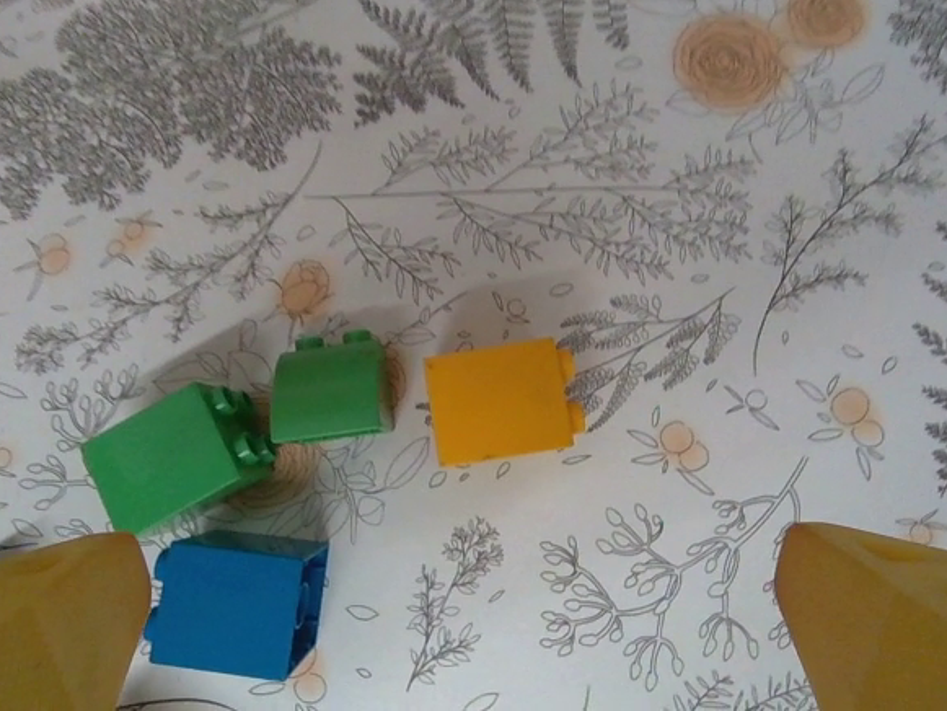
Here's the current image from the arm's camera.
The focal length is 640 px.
[request] A crop window is centered on the yellow brick at (501, 405). To re-center it on the green brick at (188, 450), which way should it slide, right or left?
[reply] left
[request] Would a gripper moving from the yellow brick at (501, 405) to the blue lego at (240, 605) need to go leftward in the frame?
[reply] yes
[request] Does dragging the blue lego at (240, 605) leftward take it away from the middle of the image?
[reply] yes
